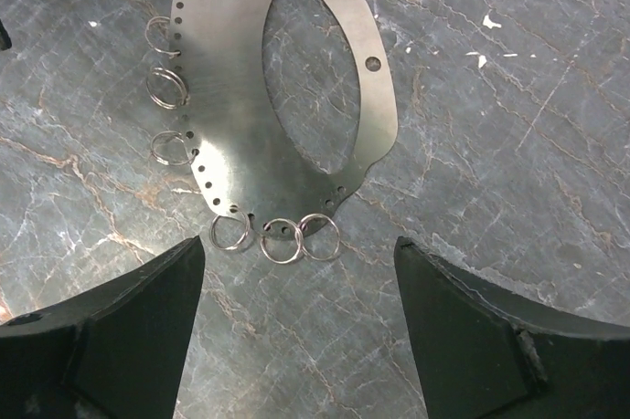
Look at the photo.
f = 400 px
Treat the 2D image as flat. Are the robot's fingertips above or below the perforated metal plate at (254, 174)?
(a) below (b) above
(a) below
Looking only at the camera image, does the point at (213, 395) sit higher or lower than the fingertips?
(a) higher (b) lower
(b) lower
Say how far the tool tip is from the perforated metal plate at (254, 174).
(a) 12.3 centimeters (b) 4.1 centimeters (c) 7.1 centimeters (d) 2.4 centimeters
(c) 7.1 centimeters
